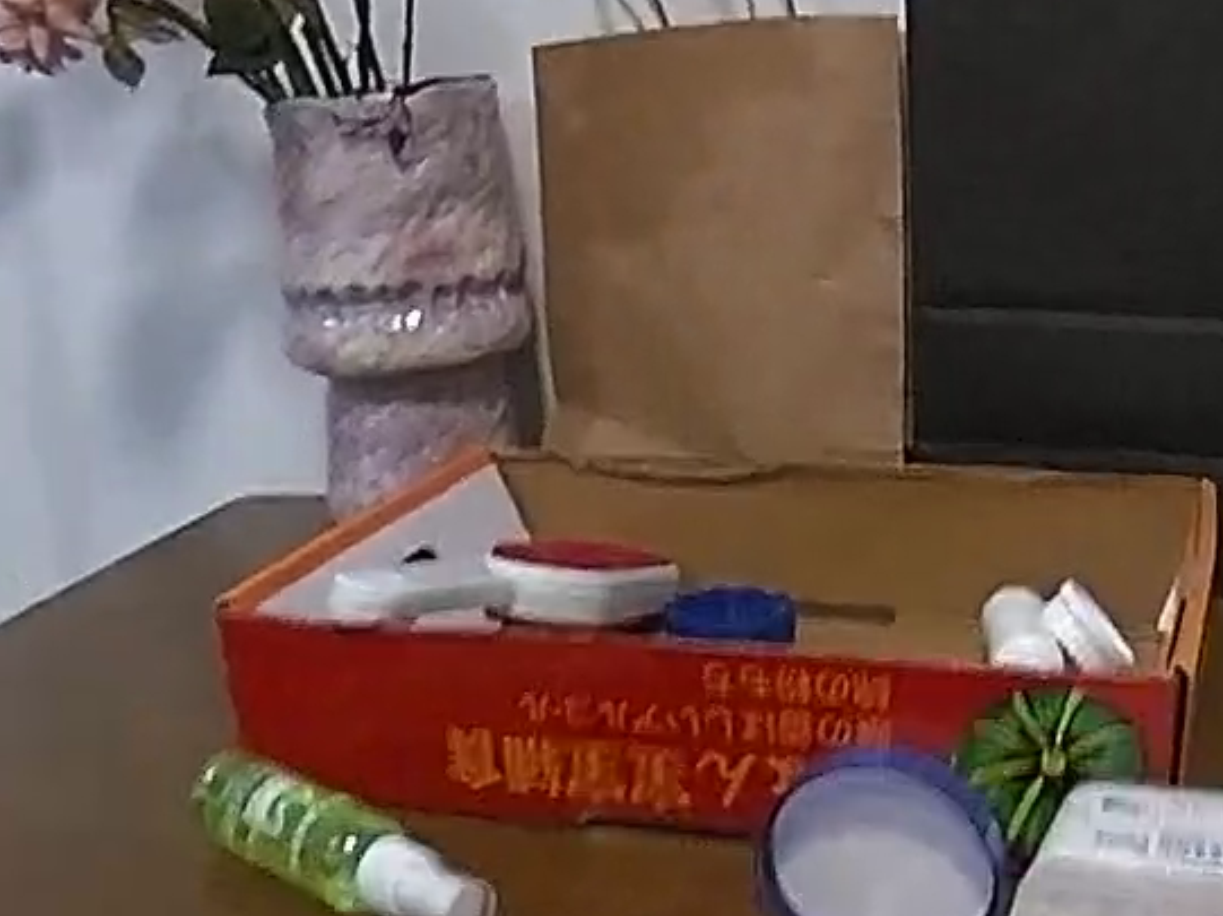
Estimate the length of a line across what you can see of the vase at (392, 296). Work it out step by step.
Actual size ≈ 13.0 cm
Edges: (286, 311), (528, 279)
Size in pixels = √((528 - 286)² + (311 - 279)²) = 244 px
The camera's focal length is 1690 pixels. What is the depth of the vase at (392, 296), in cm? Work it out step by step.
Depth = focal length × actual size / size in pixels = 1690 × 13.0 / 244 = 90.0 cm
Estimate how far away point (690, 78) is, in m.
0.816
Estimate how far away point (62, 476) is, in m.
1.142
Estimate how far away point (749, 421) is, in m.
0.842
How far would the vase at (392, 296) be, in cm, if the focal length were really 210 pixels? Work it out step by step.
Depth = focal length × actual size / size in pixels = 210 × 13.0 / 244 = 11.2 cm
